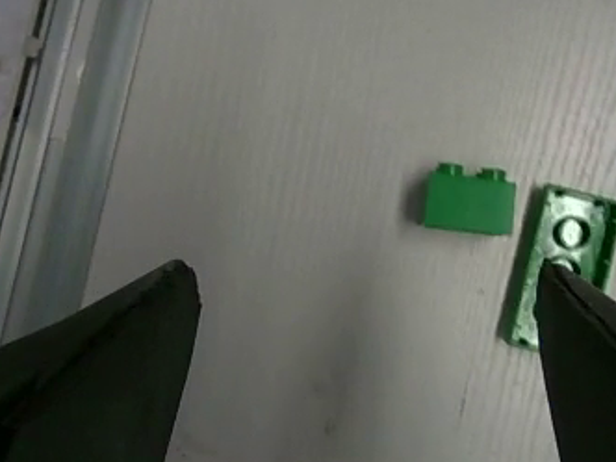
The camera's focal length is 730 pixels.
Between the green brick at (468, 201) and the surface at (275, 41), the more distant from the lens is the surface at (275, 41).
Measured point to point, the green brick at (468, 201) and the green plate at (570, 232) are 5.3 cm apart.
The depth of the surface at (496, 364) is 28.2 cm.
